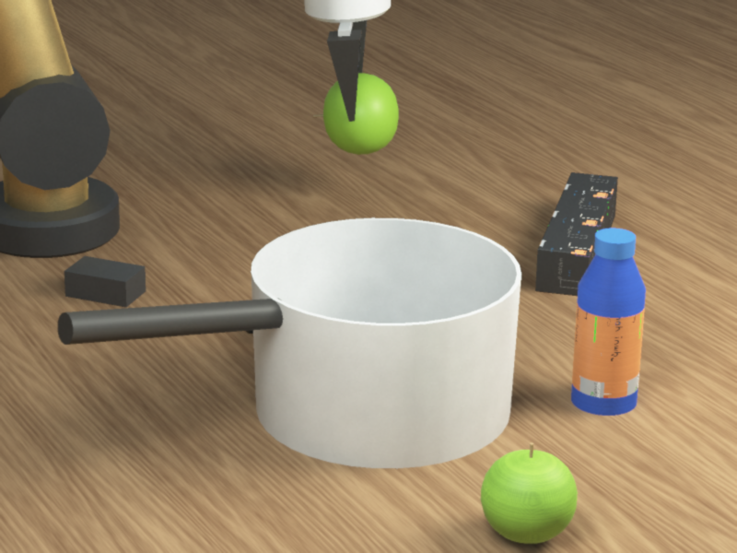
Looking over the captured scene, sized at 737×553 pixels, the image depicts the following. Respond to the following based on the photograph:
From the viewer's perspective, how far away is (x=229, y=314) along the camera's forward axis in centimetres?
137.5

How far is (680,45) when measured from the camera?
2.390 m

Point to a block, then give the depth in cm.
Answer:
(105,281), 166.2 cm

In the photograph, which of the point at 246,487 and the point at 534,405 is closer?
the point at 246,487

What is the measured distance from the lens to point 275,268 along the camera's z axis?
1.511 metres

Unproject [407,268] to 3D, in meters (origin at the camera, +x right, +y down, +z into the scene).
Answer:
(0.031, -0.006, 1.562)

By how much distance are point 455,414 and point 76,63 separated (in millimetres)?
1022

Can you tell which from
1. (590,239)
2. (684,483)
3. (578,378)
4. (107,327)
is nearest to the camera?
(107,327)

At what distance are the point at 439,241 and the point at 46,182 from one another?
1.298 feet

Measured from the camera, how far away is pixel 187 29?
2422mm

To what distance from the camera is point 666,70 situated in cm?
229.7

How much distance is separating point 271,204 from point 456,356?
53.4cm

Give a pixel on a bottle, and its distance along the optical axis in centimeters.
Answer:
(609, 327), 146.8 centimeters

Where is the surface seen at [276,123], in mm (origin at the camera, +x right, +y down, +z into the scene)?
(-98, -163, 2102)

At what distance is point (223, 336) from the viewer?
1.615 metres

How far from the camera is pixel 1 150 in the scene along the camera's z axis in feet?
5.620

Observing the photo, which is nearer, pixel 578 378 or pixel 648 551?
pixel 648 551

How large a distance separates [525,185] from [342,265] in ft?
1.423

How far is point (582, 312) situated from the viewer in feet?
4.848
